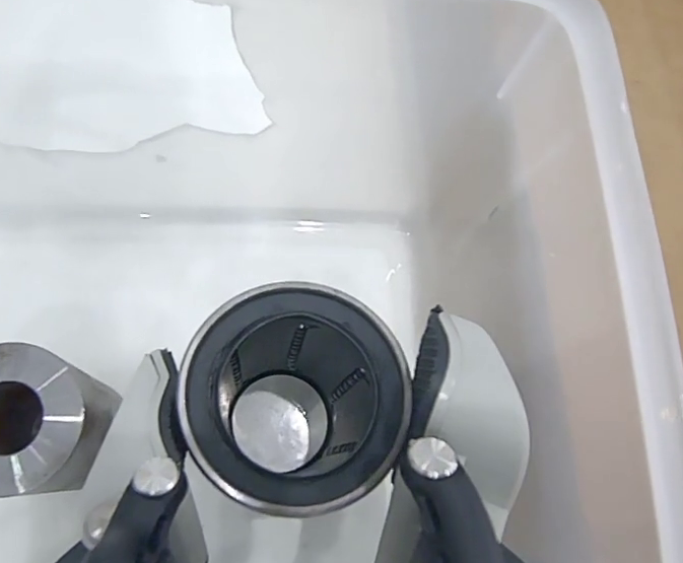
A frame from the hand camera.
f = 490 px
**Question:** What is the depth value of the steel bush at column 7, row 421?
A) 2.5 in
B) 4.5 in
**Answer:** B

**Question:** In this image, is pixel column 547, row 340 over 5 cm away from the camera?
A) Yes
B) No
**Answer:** A

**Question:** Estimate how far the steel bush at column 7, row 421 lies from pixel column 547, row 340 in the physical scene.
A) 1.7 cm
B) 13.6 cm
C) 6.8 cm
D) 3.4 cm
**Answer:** B

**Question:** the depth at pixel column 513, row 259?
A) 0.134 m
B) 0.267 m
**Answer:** A

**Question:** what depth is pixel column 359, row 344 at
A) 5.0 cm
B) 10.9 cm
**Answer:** B

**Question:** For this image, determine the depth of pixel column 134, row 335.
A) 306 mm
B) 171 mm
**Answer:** B

